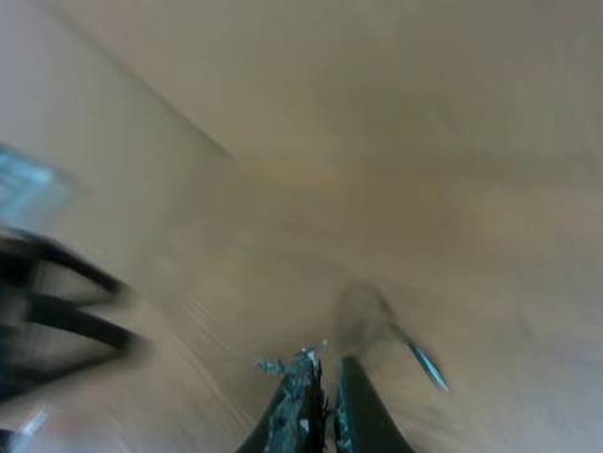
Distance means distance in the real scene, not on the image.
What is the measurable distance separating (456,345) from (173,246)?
749 millimetres

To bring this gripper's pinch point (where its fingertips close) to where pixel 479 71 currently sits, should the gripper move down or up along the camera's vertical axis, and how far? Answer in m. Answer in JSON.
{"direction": "up", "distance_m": 0.168}

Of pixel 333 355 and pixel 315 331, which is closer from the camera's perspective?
pixel 333 355

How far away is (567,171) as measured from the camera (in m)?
0.373

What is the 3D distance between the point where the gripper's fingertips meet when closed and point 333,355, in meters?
0.387

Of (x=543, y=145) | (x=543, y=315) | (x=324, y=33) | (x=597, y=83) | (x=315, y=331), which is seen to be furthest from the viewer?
(x=315, y=331)

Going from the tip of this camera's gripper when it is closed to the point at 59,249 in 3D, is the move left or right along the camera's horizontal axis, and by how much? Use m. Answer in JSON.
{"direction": "left", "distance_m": 0.188}

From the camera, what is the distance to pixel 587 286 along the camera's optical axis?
12.45 inches

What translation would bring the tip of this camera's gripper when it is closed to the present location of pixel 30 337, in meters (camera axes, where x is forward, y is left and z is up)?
(0.132, 0.150, -0.024)

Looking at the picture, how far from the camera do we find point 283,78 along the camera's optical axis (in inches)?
22.02

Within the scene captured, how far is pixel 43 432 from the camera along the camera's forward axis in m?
0.895

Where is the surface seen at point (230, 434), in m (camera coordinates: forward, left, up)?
(0.509, 0.086, -0.256)

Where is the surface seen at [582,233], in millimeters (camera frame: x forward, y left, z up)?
(341, -249, -6)

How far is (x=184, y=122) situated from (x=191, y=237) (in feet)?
0.967

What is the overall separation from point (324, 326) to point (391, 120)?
0.262 meters

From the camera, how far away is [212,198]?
0.968m

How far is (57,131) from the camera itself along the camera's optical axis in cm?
89.4

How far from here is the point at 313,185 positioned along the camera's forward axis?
69.6cm

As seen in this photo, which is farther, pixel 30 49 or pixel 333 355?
pixel 30 49

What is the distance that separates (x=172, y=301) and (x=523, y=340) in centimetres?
65.8

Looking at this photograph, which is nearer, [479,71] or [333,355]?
[479,71]

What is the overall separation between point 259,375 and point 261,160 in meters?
0.498

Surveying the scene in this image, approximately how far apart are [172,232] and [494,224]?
0.796 meters

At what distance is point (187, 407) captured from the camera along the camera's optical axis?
59.8cm

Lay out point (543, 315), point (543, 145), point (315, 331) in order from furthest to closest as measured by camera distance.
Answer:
1. point (315, 331)
2. point (543, 145)
3. point (543, 315)

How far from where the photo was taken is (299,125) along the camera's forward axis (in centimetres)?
65.6

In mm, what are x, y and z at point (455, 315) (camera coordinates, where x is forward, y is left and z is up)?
(385, -150, -86)
